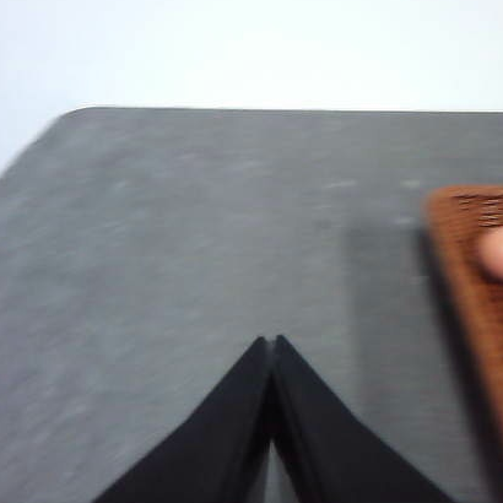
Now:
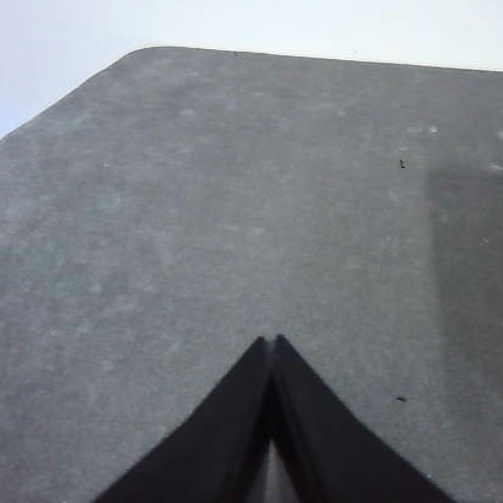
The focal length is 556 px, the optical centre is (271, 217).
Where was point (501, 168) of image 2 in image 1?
[409, 221]
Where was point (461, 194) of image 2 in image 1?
[375, 251]
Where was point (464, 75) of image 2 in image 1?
[374, 118]
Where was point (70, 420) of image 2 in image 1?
out of view
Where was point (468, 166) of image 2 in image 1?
[380, 220]
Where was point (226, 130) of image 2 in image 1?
[159, 202]
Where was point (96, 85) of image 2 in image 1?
[26, 160]
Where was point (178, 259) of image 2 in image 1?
[125, 352]
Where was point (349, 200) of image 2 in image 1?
[277, 269]
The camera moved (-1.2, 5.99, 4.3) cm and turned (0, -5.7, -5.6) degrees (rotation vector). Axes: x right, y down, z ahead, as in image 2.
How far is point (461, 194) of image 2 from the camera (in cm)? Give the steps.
In image 1: (375, 251)
Lens distortion: small
Corrected for the turn = (375, 251) rotated by (0, 5.7, 5.6) degrees = (429, 265)
Disparity in y = 265 - 194 = 71 px
Pixels from centre = 265 - 217 = 48 px
Depth = (focal length * move down - pixels from centre * move ahead) / disparity = (556 * 5.99 - 48 * 4.3) / 71 = (3330.44 - 206.4) / 71 = 3124.04 / 71 = 44.0 cm
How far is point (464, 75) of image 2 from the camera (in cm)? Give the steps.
In image 1: (374, 118)
Lens distortion: small
Corrected for the turn = (374, 118) rotated by (0, 5.7, 5.6) degrees = (442, 129)
Disparity in y = 129 - 75 = 54 px
Pixels from centre = 129 - 217 = -88 px
Depth = (focal length * move down - pixels from centre * move ahead) / disparity = (556 * 5.99 - (-88) * 4.3) / 54 = (3330.44 - (-378.4)) / 54 = 3708.84 / 54 = 68.7 cm
